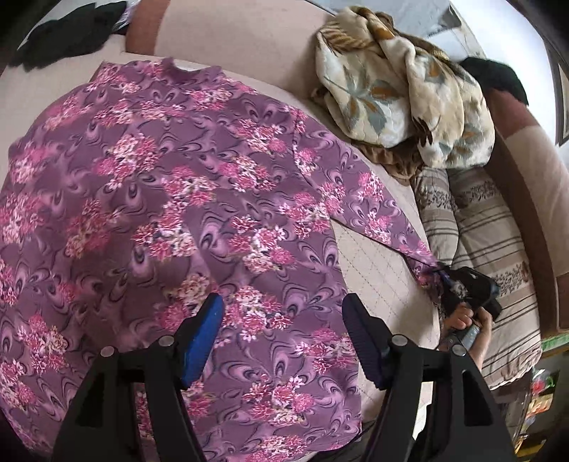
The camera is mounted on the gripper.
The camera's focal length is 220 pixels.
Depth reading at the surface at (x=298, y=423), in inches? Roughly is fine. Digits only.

6

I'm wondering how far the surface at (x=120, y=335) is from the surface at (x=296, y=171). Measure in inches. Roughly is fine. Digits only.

11

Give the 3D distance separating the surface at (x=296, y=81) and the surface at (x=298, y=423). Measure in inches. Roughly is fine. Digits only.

22

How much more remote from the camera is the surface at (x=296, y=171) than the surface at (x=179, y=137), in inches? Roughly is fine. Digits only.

2

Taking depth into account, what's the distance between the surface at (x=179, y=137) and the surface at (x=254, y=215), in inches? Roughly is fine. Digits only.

6

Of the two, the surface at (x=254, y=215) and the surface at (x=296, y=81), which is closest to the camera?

surface at (x=254, y=215)

